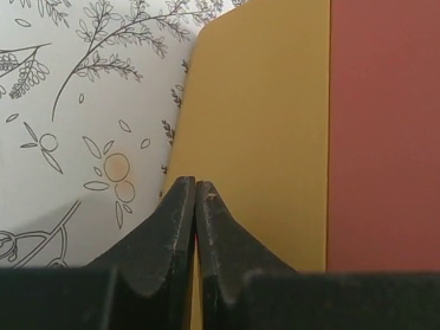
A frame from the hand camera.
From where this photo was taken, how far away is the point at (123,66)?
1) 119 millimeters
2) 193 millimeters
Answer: 2
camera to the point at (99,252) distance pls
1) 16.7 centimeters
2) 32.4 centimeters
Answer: 1
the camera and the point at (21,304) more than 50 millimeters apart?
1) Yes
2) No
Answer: 2
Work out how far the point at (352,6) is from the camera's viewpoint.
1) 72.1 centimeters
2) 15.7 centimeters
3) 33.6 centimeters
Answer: 2
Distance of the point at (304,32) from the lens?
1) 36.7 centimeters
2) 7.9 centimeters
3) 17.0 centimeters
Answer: 3
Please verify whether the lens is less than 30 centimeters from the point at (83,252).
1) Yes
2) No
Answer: 1
